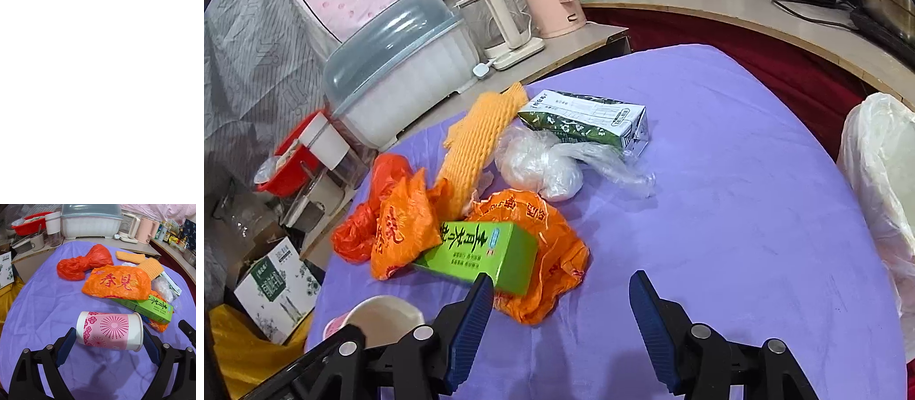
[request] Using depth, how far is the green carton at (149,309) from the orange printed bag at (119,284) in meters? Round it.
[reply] ~0.08m
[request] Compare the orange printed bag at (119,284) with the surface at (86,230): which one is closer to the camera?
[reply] the orange printed bag at (119,284)
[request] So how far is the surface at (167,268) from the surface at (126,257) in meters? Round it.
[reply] ~0.25m
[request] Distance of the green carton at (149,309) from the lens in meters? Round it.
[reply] ~0.17m
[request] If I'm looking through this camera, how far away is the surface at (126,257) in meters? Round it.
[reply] ~0.32m
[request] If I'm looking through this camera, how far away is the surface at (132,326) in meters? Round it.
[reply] ~0.10m
